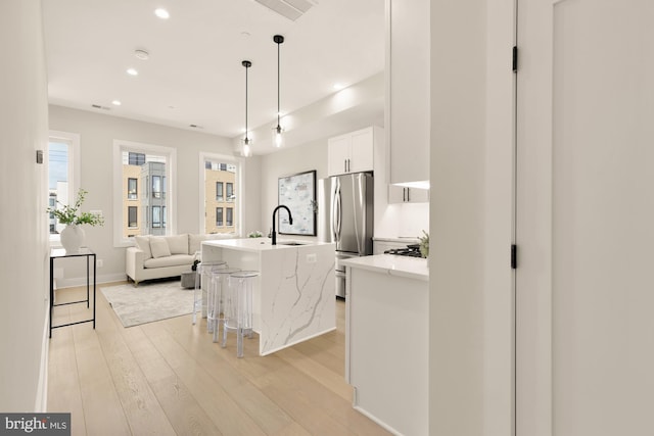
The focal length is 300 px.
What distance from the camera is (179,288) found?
16.5 ft

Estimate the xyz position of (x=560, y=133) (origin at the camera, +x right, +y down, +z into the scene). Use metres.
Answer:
(0.81, -0.29, 1.04)

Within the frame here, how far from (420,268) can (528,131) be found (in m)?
0.87

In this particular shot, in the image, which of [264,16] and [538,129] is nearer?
[538,129]

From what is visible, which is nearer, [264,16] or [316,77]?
[264,16]

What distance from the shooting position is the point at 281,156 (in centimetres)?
676

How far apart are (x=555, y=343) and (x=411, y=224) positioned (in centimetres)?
350

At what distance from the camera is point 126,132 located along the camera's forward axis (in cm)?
560

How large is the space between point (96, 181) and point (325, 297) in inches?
188

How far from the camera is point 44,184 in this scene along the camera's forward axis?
3.12 meters

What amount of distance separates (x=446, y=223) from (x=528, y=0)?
0.87 meters

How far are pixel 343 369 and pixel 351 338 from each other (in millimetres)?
636

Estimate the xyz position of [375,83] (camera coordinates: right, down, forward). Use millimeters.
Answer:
(608, -1690, 3770)

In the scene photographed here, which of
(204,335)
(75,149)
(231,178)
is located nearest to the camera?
(204,335)

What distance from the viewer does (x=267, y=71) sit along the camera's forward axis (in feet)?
12.4

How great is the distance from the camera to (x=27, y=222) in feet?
4.46

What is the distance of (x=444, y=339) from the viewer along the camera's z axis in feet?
4.38

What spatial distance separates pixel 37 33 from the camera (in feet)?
6.61

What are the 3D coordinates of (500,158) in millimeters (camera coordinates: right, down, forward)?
(659, -225, 1145)

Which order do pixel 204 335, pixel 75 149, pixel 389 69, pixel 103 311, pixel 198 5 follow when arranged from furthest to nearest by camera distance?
1. pixel 75 149
2. pixel 103 311
3. pixel 204 335
4. pixel 198 5
5. pixel 389 69

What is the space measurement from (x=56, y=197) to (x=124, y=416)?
492 cm

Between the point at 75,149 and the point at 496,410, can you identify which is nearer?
the point at 496,410

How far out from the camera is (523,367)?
1.10m
